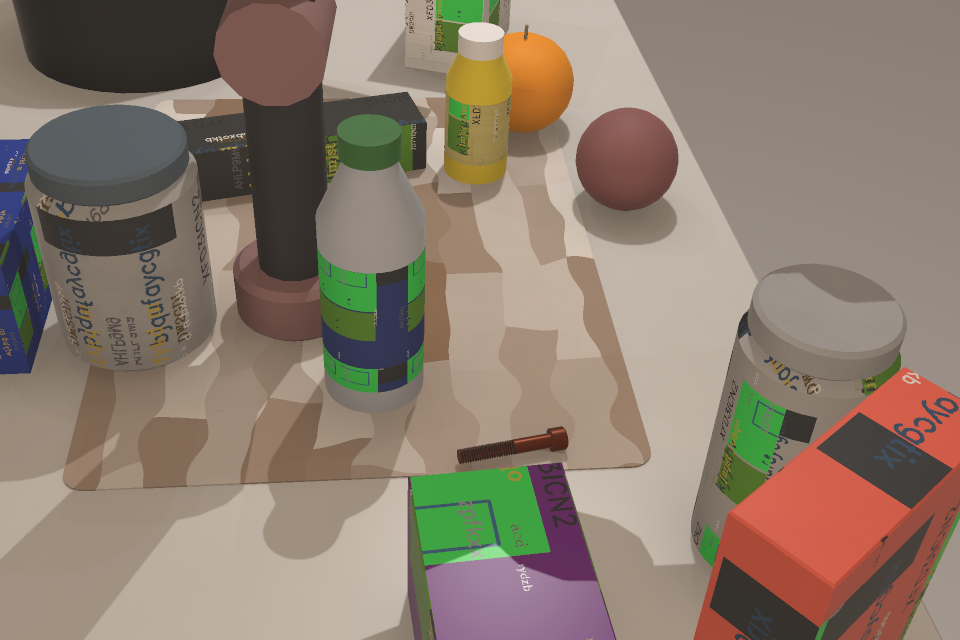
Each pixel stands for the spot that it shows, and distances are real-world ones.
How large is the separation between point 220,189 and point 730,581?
0.508m

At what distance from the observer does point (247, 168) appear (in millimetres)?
747

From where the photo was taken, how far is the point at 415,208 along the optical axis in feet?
1.788

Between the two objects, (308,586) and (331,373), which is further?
(331,373)

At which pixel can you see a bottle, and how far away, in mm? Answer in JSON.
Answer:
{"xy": [477, 106], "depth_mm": 745}

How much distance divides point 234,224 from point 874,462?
0.491 meters

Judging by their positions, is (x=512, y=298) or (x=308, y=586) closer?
(x=308, y=586)

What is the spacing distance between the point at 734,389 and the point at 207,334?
307 millimetres

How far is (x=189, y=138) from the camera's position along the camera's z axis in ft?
2.431

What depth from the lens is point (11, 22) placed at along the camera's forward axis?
95.0 cm

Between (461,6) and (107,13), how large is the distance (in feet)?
0.862

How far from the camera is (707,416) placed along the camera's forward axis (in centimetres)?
61.4

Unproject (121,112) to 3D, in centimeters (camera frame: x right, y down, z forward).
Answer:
(-18.9, -10.9, 59.3)

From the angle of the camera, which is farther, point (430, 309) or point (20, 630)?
point (430, 309)

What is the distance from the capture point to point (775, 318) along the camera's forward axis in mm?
445

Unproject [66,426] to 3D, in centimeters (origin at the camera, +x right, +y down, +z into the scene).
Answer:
(-21.5, 5.5, 58.7)

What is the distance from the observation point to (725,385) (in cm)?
48.6

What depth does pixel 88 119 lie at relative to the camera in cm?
58.6
